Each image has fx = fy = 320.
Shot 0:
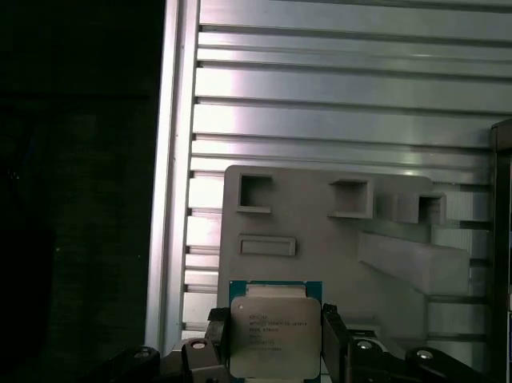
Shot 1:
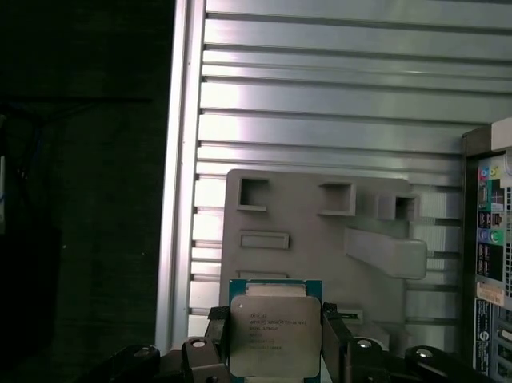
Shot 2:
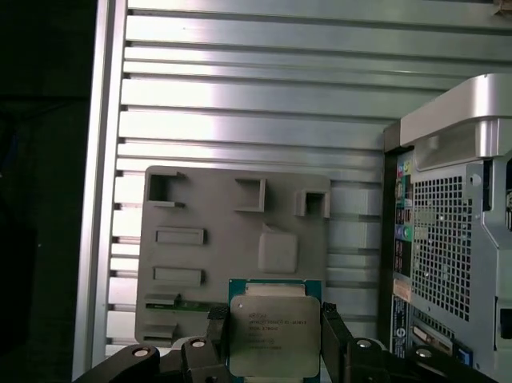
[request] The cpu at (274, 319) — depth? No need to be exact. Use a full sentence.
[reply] Measured from the camera, the cpu at (274, 319) is 15 cm away.
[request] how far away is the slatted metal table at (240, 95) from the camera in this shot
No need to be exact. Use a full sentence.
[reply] The z-distance from the camera to the slatted metal table at (240, 95) is 38 cm.
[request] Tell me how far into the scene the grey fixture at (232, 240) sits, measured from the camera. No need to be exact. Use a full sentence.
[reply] The estimated depth of the grey fixture at (232, 240) from the camera is 37 cm.
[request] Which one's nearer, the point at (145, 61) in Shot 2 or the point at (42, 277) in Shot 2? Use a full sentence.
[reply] For the point at (145, 61) in Shot 2 versus the point at (42, 277) in Shot 2, closer to the camera is the point at (145, 61) in Shot 2.
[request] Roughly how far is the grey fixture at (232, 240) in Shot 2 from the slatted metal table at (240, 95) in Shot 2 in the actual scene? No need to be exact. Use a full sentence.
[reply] The distance from the grey fixture at (232, 240) in Shot 2 to the slatted metal table at (240, 95) in Shot 2 is 17 cm.
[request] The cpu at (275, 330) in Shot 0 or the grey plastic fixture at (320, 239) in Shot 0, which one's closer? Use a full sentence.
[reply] Comparing how far the grey plastic fixture at (320, 239) in Shot 0 and the cpu at (275, 330) in Shot 0 are from the camera, the nearer is the cpu.
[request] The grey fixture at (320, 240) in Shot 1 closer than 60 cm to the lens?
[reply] Yes.
